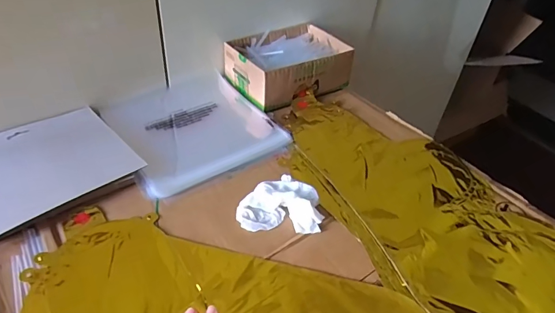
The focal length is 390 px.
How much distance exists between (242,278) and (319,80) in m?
0.379

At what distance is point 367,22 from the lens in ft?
2.735

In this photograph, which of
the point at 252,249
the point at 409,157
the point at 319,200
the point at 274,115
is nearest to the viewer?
the point at 252,249

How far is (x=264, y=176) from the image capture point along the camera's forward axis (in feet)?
1.671

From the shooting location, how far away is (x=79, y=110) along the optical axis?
564 mm

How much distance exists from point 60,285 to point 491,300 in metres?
0.428

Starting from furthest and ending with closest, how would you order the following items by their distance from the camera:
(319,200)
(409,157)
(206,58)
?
1. (206,58)
2. (409,157)
3. (319,200)

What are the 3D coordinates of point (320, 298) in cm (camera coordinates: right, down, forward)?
(4.3, 14.1, 38.9)

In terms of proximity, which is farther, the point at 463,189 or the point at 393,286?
the point at 463,189

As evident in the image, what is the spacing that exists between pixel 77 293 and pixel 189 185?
177mm

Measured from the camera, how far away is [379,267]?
0.422 metres

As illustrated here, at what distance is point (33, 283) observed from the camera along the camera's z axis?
14.79 inches

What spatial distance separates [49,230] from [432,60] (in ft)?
4.067

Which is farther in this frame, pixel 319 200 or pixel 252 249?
pixel 319 200

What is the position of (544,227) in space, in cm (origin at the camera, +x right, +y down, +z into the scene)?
(32.7, 8.7, 48.2)

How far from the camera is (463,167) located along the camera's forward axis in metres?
0.554

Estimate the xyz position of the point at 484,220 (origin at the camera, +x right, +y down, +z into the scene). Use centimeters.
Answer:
(25.3, 7.8, 48.1)

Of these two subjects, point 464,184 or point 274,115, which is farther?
point 274,115

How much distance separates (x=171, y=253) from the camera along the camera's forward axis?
416 millimetres

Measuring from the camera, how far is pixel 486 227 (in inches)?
18.65

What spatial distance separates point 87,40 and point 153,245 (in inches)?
18.76

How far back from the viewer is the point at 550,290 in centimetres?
41.6

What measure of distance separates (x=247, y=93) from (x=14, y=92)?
0.358m
